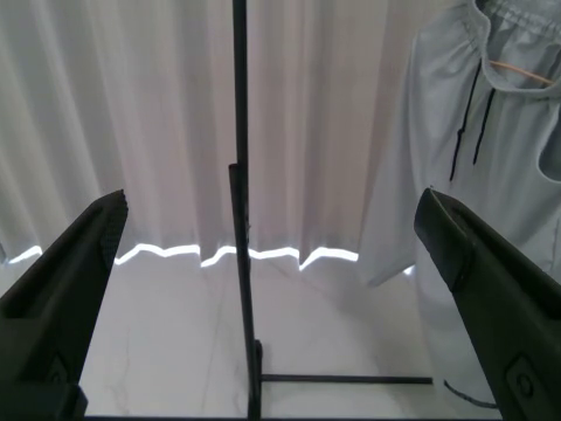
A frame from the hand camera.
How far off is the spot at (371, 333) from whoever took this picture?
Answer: roughly 132.1 centimeters
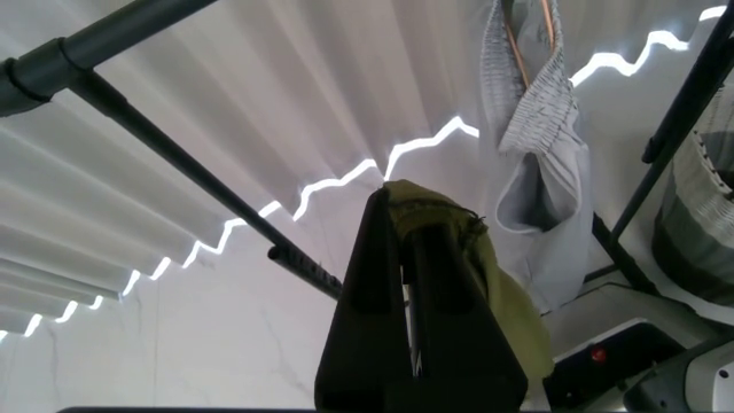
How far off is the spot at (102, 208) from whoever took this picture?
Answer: roughly 123.6 centimeters
